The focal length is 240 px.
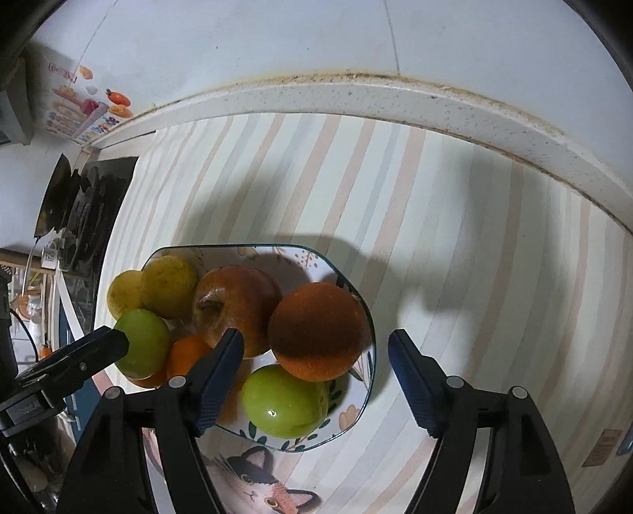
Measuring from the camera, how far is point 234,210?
225mm

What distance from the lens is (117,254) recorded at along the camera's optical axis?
1.019 feet

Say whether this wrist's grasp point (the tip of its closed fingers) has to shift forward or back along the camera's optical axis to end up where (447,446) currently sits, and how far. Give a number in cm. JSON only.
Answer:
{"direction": "back", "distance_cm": 8.5}

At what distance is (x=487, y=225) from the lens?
0.15 metres

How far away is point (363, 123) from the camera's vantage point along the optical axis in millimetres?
192

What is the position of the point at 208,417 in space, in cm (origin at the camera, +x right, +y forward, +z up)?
(-3.8, 7.0, -5.3)

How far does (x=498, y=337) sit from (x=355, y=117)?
0.724ft

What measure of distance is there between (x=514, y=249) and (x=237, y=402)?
25.7cm

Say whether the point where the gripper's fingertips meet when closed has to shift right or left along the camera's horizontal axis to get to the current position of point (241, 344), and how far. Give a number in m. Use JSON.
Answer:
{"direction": "left", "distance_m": 0.036}

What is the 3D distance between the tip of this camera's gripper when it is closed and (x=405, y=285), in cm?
7.6

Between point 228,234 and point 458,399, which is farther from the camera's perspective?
point 228,234

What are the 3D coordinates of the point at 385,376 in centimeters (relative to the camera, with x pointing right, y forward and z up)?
(5.0, 15.9, -7.7)

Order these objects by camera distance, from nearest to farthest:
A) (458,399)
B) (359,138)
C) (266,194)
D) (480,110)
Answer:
(458,399)
(480,110)
(359,138)
(266,194)

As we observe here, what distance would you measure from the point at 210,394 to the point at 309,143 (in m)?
0.21

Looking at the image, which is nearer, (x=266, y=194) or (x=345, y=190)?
(x=345, y=190)

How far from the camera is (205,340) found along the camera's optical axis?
145mm

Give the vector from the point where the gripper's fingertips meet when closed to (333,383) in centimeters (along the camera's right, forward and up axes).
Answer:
(1.2, 3.0, -4.4)

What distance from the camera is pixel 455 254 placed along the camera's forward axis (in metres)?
0.15

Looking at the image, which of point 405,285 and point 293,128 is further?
point 293,128

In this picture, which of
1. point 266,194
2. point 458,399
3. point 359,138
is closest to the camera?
point 458,399

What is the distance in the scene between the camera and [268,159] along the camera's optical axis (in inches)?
8.68

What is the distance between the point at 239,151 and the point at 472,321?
0.888ft

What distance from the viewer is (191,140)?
27.7 centimetres

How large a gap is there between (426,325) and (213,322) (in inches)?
5.53

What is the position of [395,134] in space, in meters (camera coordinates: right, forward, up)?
(0.069, 0.180, 0.116)

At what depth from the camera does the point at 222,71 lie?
182mm

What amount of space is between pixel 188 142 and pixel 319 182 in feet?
0.74
